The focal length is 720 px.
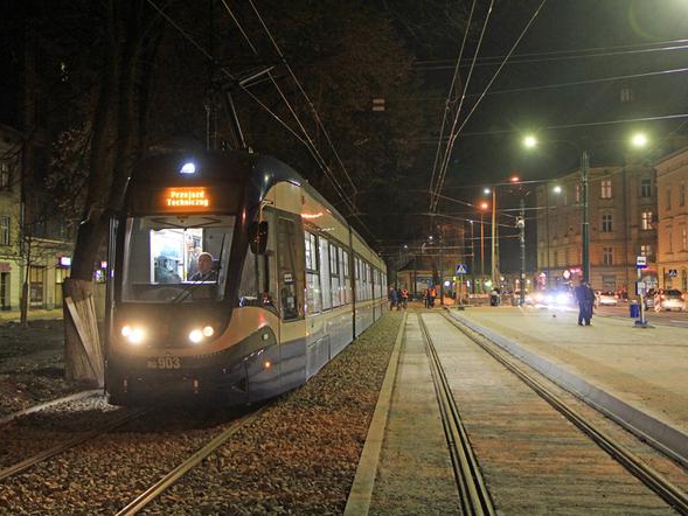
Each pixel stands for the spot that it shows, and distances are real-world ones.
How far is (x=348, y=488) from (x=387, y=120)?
2145cm

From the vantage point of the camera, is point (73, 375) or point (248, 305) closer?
point (248, 305)

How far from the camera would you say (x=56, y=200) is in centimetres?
1921

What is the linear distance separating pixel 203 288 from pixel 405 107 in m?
18.6

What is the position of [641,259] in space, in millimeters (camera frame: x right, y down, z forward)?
(9702, 57, 23641)

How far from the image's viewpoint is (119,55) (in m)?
12.8

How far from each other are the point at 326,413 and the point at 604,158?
7008 cm

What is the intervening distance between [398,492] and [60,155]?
22.4 meters

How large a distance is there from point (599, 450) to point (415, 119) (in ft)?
66.1

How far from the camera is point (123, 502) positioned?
5.50 meters

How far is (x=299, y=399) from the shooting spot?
35.0ft

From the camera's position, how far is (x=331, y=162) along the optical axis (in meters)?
28.9

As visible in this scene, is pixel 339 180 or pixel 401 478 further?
pixel 339 180

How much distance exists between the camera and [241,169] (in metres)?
9.01

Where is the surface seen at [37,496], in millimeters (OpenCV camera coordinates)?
(-2425, 1893, 5643)

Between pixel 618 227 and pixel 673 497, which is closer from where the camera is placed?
pixel 673 497

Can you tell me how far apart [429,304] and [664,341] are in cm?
3879

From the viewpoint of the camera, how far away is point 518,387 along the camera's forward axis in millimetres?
12059

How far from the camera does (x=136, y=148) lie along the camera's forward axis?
15.5m

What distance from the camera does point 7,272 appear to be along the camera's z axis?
38979mm

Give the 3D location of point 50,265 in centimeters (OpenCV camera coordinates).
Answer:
(-1785, 46, 4337)

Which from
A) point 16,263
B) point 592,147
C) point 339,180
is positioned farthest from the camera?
point 592,147

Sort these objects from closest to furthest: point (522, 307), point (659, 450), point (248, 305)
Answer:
point (659, 450) < point (248, 305) < point (522, 307)
